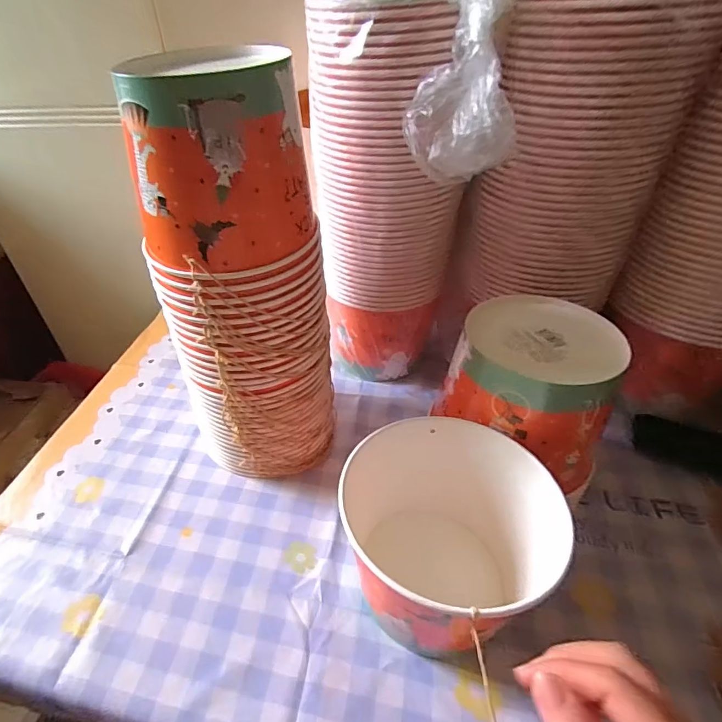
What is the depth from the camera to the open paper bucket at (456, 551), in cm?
37.6
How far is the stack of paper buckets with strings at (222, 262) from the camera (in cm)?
42.8
